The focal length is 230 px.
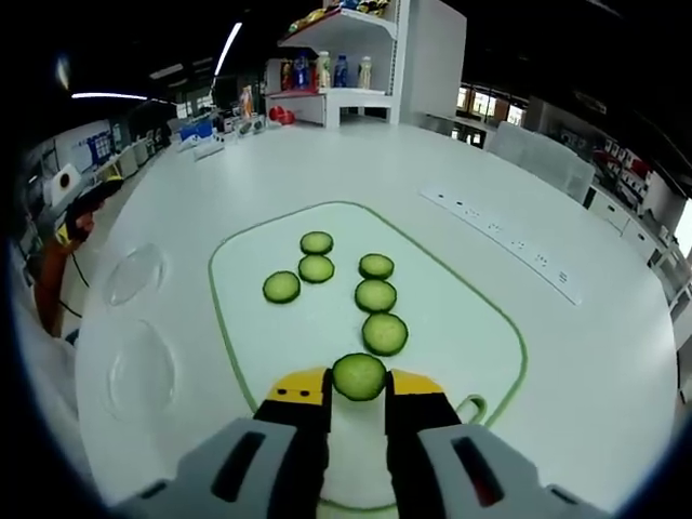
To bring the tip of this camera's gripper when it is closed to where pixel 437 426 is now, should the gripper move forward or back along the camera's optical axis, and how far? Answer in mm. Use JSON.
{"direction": "back", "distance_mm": 69}

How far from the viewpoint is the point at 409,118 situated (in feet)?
7.003

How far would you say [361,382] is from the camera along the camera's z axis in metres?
0.106

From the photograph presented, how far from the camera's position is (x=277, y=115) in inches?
30.21

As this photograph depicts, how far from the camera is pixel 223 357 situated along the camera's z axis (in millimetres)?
137

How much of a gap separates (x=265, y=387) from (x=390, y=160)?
0.476 meters

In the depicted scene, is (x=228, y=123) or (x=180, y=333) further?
(x=228, y=123)

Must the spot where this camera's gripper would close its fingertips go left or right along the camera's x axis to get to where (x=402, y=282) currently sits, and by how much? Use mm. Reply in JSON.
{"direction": "right", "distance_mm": 26}

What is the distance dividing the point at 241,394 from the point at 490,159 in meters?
0.848

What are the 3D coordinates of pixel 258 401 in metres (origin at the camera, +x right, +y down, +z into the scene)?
(-0.065, 0.090, 0.114)

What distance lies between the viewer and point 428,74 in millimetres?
1895

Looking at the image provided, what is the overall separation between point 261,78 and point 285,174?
6566mm

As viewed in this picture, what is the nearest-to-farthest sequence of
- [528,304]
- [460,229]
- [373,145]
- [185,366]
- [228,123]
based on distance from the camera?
1. [185,366]
2. [528,304]
3. [460,229]
4. [373,145]
5. [228,123]

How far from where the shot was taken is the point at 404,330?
15.5 centimetres

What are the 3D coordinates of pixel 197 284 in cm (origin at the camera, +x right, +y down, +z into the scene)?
(-16.3, 2.5, 18.5)

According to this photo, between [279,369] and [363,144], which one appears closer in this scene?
[279,369]

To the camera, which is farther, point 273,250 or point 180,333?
point 273,250

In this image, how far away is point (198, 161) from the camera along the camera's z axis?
507 mm

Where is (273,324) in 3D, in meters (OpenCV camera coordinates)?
(-0.065, 0.049, 0.158)

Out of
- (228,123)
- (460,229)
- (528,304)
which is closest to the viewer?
(528,304)

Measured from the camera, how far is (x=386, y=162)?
452mm

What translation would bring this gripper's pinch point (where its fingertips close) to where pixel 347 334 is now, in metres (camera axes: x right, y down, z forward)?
(-0.020, -0.002, 0.029)

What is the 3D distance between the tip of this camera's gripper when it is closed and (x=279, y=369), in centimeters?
6.8

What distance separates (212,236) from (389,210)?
234mm

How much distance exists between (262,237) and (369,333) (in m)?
0.160

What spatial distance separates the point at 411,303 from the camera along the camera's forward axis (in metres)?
0.180

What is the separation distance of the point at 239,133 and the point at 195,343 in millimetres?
891
